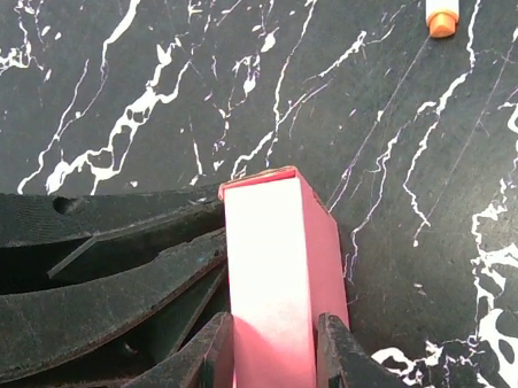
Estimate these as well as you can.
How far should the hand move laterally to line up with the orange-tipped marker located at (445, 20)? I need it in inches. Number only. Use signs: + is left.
-2.7
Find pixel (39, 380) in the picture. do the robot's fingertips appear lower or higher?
higher
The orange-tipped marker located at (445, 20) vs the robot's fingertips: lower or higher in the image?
higher
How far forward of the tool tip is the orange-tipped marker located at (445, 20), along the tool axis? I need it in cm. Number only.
12.2
